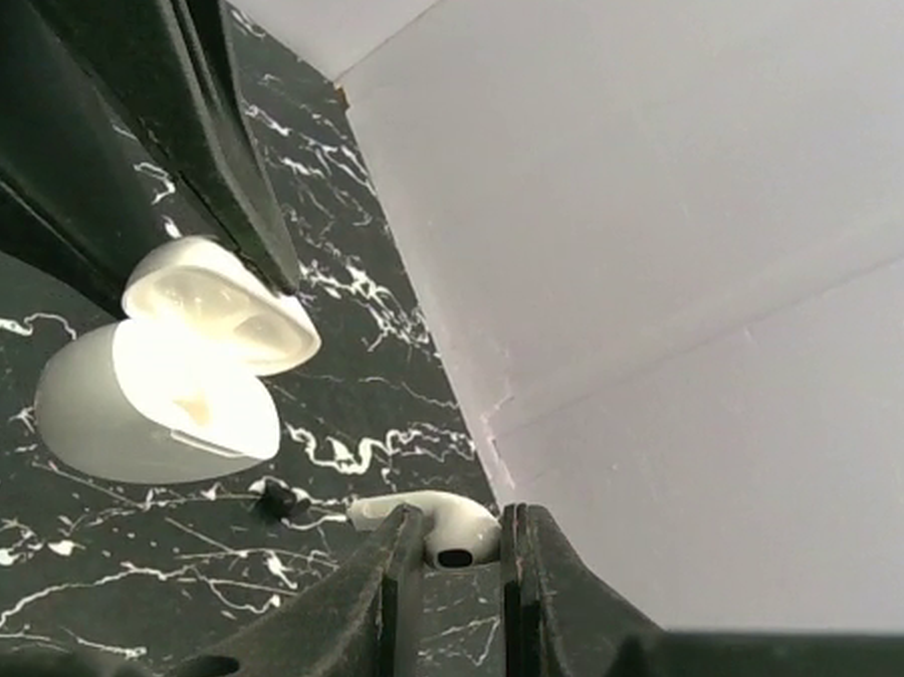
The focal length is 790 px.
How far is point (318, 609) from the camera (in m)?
0.090
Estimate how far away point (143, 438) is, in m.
0.142
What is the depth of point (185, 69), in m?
0.128
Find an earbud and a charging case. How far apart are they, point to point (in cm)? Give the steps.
Earbud: pixel (463, 535), depth: about 14.6 cm
Charging case: pixel (155, 398), depth: about 14.0 cm
Difference across the image: about 6.0 cm
Depth difference = 14.6 - 14.0 = 0.6 cm
Distance = sqrt(difference across the image^2 + depth difference^2) = sqrt(6.0^2 + 0.6^2) = 6.0 cm
